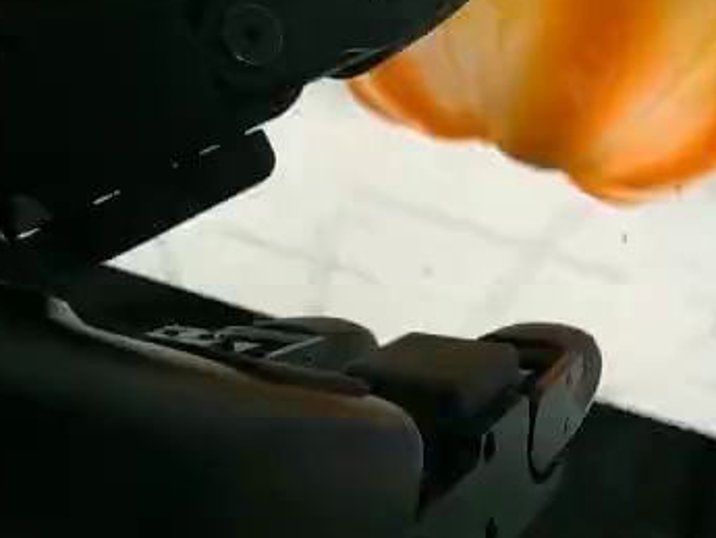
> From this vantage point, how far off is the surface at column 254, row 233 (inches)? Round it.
About 16 inches.
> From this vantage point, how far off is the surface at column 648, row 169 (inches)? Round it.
About 7 inches.
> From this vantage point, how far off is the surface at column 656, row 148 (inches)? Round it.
About 7 inches.
